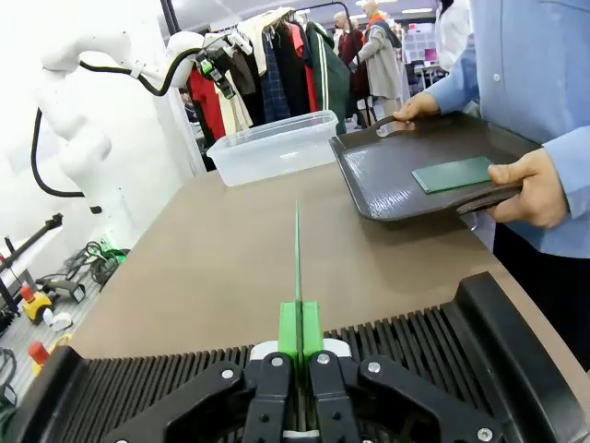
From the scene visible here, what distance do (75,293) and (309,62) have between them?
1635mm

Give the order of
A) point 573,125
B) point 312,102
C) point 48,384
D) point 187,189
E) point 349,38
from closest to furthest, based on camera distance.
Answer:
point 48,384 → point 573,125 → point 187,189 → point 312,102 → point 349,38

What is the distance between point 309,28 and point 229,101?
65.3 cm

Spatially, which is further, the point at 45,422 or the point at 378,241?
the point at 378,241

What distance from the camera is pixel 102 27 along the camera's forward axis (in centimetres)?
71.6

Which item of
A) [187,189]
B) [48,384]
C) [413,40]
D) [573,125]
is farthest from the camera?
[413,40]

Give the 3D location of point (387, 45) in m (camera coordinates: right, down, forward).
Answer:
(0.869, -1.733, 2.750)

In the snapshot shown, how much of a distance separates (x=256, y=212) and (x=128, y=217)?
1.746ft

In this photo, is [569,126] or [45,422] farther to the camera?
[569,126]

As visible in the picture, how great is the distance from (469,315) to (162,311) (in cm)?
36.8

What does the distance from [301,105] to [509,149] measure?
1577 mm

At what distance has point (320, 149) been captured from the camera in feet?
2.52

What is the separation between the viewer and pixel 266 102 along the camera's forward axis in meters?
1.82

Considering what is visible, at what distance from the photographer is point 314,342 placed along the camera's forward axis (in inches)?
4.80

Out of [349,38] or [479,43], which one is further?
[349,38]

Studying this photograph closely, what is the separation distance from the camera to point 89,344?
1.225ft

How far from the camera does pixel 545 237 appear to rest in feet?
1.27

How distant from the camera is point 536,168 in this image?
286mm

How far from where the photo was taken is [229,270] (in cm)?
46.9

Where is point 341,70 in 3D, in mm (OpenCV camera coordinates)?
(265, -917, 1775)

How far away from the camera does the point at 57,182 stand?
191.9 centimetres

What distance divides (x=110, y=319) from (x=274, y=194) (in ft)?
1.37

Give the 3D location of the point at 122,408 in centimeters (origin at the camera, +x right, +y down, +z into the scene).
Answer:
(-16.7, 17.3, 25.8)
